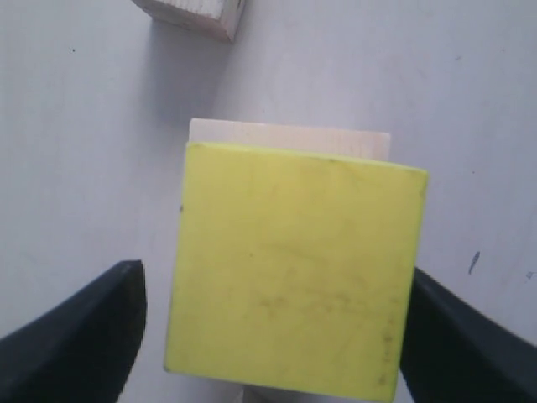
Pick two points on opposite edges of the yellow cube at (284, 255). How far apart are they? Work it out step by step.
Actual span ≈ 5.9 cm
Endpoints: (178, 241), (413, 272)
Span in the image = √((413 - 178)² + (272 - 241)²) = 237 px
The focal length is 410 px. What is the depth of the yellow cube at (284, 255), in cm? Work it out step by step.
Depth = focal length × actual span / span in the image = 410 × 5.9 / 237 = 10.2 cm
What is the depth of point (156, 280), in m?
0.25
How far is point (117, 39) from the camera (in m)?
0.24
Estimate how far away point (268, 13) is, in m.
0.23
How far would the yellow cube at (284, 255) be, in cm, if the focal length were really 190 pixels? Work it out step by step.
Depth = focal length × actual span / span in the image = 190 × 5.9 / 237 = 4.7 cm
